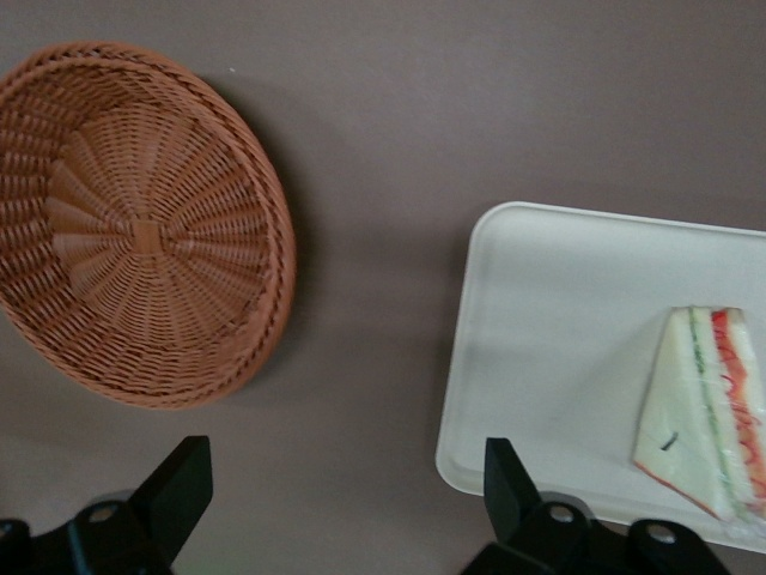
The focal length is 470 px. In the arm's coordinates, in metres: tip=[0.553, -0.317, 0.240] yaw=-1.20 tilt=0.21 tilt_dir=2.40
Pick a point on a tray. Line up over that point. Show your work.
Tray: pixel (570, 290)
Where the gripper would land: (422, 285)
Offset right in the picture: about 0.118 m
Offset up in the picture: about 0.000 m
Picture right, in the arm's axes = (cos(yaw), sin(yaw)) = (cos(-1.20), sin(-1.20)) = (0.362, -0.932)
Picture up, in the arm's axes = (-sin(yaw), cos(yaw)) = (0.932, 0.362)
Move = offset right * picture right + offset up * picture up = 0.118 * (0.362, -0.932) + 0.000 * (0.932, 0.362) = (0.043, -0.110) m
New position = tip + move = (0.553, -0.317) + (0.043, -0.110) = (0.596, -0.427) m
Length of the move = sqrt(0.043^2 + (-0.110)^2) = 0.118 m
Lined up before moving (within 0.02 m)? 0.118 >= 0.02, so no
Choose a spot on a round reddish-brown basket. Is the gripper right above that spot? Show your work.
Round reddish-brown basket: pixel (147, 240)
Where the gripper would land: (422, 285)
Offset right in the picture: about -0.239 m
Offset up in the picture: about 0.036 m
Picture right, in the arm's axes = (cos(yaw), sin(yaw)) = (cos(-1.20), sin(-1.20)) = (0.362, -0.932)
Picture up, in the arm's axes = (-sin(yaw), cos(yaw)) = (0.932, 0.362)
Move = offset right * picture right + offset up * picture up = -0.239 * (0.362, -0.932) + 0.036 * (0.932, 0.362) = (-0.053, 0.236) m
New position = tip + move = (0.553, -0.317) + (-0.053, 0.236) = (0.500, -0.081) m
Length of the move = sqrt((-0.053)^2 + 0.236^2) = 0.242 m
Lined up (within 0.02 m)? 0.242 >= 0.02, so no
